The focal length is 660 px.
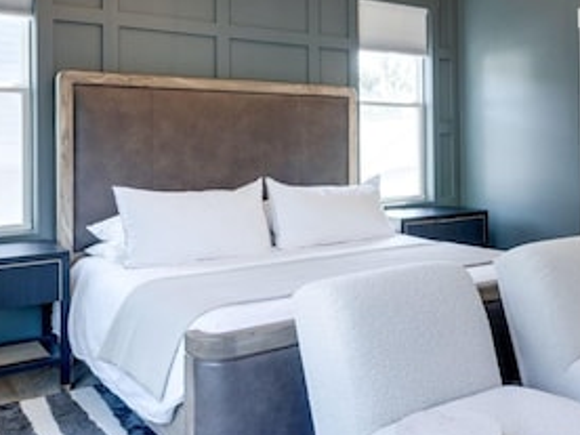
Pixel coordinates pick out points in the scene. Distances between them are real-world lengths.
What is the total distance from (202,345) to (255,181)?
229 centimetres

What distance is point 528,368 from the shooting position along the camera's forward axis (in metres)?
2.54

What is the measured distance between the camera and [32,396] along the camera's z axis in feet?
12.7

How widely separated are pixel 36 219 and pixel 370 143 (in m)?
2.45

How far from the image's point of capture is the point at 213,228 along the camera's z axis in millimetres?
3805

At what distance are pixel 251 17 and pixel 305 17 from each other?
0.44 metres

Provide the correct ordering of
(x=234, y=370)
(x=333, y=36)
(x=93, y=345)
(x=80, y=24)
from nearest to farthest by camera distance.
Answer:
(x=234, y=370) < (x=93, y=345) < (x=80, y=24) < (x=333, y=36)

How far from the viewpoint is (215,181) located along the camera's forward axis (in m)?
4.56

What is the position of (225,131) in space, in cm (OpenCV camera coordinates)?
(-40, -59, 457)

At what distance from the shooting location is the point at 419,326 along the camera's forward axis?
2141mm

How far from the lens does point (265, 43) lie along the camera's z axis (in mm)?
4823

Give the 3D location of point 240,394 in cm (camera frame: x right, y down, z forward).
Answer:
(-14, 58, 240)

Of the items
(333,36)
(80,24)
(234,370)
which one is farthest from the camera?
(333,36)

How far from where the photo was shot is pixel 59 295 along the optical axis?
3.80m

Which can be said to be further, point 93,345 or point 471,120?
point 471,120

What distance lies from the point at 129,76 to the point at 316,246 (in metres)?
1.55

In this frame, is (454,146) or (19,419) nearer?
(19,419)

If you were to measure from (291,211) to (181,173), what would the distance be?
799mm

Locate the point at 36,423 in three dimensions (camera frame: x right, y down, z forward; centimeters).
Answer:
(-112, 92, 348)

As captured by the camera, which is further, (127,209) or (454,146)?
(454,146)

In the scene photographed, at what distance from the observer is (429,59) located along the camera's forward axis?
5.52m

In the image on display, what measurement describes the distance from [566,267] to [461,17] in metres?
3.62

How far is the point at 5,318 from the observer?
4.19 metres
